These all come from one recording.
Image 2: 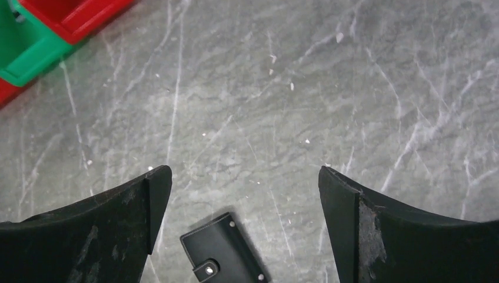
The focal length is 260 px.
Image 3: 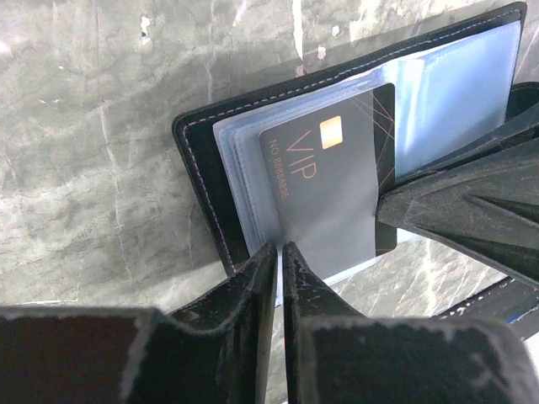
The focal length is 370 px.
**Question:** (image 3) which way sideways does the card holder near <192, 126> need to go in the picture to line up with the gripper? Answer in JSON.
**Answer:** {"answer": "right"}

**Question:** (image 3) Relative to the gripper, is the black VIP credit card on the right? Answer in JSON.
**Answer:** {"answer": true}

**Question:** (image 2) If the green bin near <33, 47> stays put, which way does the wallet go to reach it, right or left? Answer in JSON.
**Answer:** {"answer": "left"}

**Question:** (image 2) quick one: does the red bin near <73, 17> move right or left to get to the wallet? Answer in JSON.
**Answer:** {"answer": "right"}

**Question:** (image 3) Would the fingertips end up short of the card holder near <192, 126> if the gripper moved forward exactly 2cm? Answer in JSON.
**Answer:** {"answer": false}

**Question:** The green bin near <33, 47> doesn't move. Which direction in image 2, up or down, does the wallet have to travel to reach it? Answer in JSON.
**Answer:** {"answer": "up"}

